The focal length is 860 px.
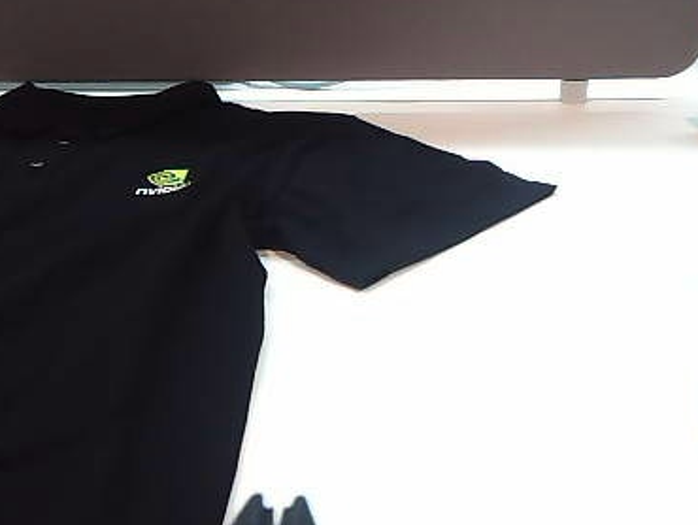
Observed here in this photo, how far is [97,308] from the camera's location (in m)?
0.463

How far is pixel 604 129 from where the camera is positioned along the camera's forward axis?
69.8 centimetres

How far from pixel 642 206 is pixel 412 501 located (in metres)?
0.309

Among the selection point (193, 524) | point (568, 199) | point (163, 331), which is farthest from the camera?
point (568, 199)

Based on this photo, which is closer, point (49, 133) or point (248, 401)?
point (248, 401)

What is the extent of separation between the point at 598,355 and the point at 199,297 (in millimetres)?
211

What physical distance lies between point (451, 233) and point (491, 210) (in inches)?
1.66

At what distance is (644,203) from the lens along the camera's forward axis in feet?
1.878

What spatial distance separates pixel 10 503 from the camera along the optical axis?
13.37 inches

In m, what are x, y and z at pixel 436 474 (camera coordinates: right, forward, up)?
(0.036, 0.356, -0.086)

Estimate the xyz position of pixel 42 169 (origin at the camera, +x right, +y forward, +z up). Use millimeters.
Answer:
(-228, 639, 70)

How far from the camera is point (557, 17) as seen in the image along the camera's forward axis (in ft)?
2.314

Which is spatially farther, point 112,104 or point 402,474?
point 112,104

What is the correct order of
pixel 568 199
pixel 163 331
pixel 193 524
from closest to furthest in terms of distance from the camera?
pixel 193 524 < pixel 163 331 < pixel 568 199

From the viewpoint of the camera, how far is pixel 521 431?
1.238 ft

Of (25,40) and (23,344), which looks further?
(25,40)

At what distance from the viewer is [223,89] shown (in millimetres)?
801

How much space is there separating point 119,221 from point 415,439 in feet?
0.898

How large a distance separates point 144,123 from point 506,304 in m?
0.384

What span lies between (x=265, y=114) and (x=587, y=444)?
1.502 feet

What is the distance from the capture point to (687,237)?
52.7 centimetres

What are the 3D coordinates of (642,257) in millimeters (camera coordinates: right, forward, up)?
(174, 507, 3)

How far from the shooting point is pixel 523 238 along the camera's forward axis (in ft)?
1.752
